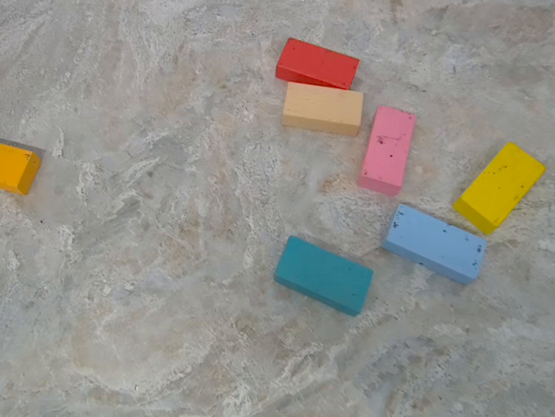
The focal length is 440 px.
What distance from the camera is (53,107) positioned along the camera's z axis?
35.2 centimetres

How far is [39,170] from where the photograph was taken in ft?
1.08

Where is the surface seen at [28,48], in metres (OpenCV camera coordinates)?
(-0.222, -0.132, 0.375)

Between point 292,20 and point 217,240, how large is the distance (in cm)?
20.3

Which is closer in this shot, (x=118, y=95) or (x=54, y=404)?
(x=54, y=404)

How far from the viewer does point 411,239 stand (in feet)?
1.03

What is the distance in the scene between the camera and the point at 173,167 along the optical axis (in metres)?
0.34

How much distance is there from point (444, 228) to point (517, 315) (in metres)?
0.07

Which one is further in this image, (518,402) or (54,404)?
(518,402)

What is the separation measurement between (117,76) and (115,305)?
0.606ft

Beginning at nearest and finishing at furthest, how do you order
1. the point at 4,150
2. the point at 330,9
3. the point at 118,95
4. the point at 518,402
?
the point at 518,402, the point at 4,150, the point at 118,95, the point at 330,9

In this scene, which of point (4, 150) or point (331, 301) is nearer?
point (331, 301)

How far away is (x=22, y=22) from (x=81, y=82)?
0.09 meters

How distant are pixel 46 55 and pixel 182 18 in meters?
0.12

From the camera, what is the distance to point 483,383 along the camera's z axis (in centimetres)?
29.3

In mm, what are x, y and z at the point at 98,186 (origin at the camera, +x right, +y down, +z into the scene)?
(-139, -16, 328)

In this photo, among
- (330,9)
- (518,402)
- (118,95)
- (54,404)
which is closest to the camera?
(54,404)

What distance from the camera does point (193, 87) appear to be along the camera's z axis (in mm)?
368

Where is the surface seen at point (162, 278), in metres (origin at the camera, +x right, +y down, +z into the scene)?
(-0.083, 0.046, 0.304)

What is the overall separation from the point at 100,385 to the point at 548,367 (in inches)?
11.34

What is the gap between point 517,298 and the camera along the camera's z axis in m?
0.32

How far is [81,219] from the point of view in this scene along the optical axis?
0.32 m

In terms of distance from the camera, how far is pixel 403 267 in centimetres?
31.9
